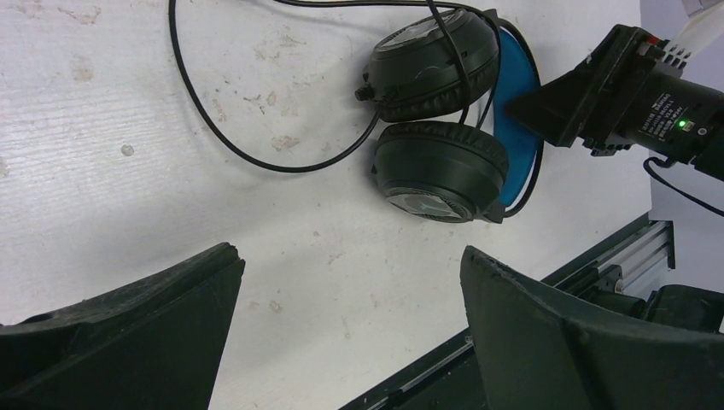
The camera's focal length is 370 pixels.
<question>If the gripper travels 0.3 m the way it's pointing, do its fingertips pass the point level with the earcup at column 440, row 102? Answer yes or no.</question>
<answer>Yes.</answer>
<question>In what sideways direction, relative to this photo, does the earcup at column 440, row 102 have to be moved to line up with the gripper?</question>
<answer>Left.</answer>
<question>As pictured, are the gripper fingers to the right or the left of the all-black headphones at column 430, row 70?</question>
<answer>Left.</answer>
